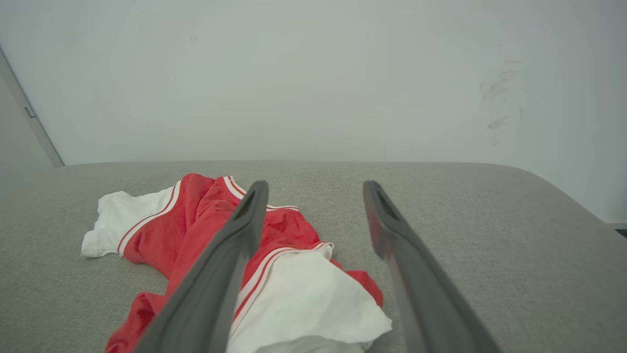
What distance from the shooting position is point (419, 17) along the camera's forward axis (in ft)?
1.677

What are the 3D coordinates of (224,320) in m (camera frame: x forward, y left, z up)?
(0.064, 0.024, -0.040)

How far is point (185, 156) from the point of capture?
2.484ft

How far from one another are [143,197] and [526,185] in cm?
61.4

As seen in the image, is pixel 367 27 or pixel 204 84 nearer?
pixel 367 27

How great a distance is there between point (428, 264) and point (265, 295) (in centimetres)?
15.7

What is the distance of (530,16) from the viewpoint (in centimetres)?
47.8

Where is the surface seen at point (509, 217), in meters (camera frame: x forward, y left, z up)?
(0.299, -0.254, -0.056)

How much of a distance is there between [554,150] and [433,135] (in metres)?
0.319

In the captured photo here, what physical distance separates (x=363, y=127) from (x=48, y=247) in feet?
2.066

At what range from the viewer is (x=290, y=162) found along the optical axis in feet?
1.611

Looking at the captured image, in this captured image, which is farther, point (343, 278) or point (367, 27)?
point (367, 27)

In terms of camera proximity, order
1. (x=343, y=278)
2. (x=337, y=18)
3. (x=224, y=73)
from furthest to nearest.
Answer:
(x=224, y=73)
(x=337, y=18)
(x=343, y=278)

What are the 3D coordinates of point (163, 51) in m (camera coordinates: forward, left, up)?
(0.615, 0.389, 0.323)

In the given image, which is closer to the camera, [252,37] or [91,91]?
[252,37]

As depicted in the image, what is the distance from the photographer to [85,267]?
0.255 meters

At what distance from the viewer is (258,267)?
0.699 ft

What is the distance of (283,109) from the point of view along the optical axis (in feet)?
2.113

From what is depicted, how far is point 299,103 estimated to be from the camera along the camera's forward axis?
2.070 ft

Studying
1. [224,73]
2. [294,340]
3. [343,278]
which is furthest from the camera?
[224,73]

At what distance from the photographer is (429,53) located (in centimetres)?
54.0

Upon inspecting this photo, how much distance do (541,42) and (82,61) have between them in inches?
46.38

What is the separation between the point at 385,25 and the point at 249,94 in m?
0.371
